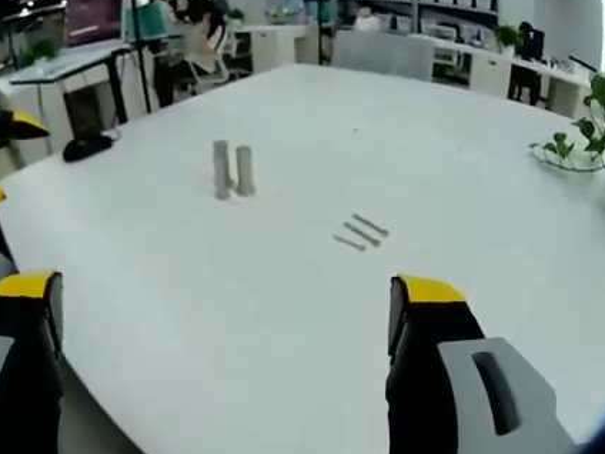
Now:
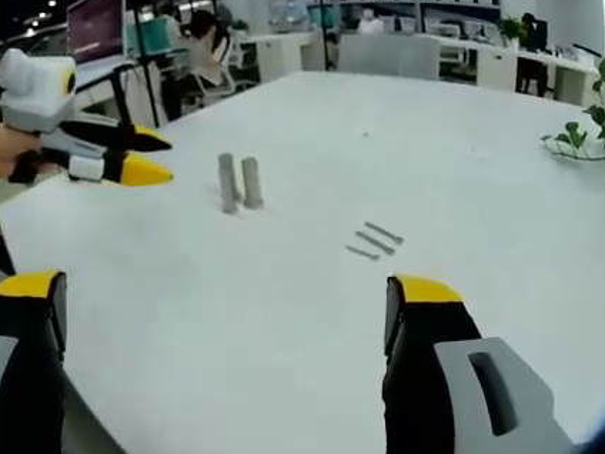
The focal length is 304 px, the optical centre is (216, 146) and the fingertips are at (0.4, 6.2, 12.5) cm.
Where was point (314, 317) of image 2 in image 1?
[303, 302]
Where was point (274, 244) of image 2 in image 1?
[265, 231]
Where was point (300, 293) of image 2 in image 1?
[289, 278]
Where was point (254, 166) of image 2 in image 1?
[248, 154]
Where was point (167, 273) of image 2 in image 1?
[160, 254]
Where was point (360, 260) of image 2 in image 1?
[347, 250]
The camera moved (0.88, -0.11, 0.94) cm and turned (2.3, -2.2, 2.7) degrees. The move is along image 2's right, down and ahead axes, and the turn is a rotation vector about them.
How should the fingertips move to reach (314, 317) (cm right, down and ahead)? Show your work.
Match in image 1: (303, 302)
Lens distortion: too large to triangulate
Estimated depth ≈ 21.6 cm
Right of the camera ≈ 8.2 cm
Down from the camera ≈ 14.3 cm
From the fingertips = (right, down, depth) − fingertips = (8.2, 14.3, 21.6) − (0.4, 6.2, 12.5) = (7.8, 8.1, 9.1) cm
Between the fingers? no
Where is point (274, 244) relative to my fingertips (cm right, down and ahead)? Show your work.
Match in image 1: (265, 231)
Lens distortion: small
Corrected for the turn = (265, 231) rotated by (-2.3, 2.2, -2.7) degrees = (282, 242)
Shift in x = 282 − 274 = 8 px, too small to triangulate
Estimated depth ≈ 31.4 cm
Right of the camera ≈ 6.3 cm
Down from the camera ≈ 10.7 cm
From the fingertips = (right, down, depth) − fingertips = (6.3, 10.7, 31.4) − (0.4, 6.2, 12.5) = (5.9, 4.5, 18.9) cm
Between the fingers? no
